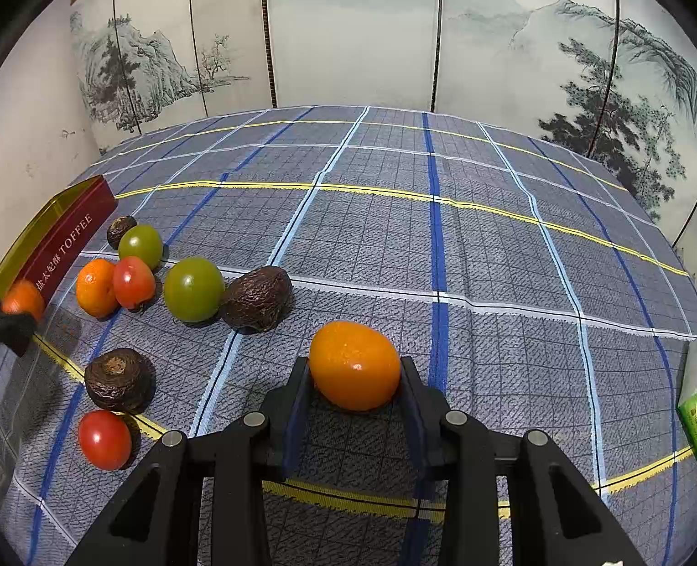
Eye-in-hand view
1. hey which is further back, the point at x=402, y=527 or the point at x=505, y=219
the point at x=505, y=219
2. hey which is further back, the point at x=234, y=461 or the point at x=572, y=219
the point at x=572, y=219
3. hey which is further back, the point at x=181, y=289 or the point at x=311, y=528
the point at x=181, y=289
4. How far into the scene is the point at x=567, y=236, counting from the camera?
about 19.8 cm
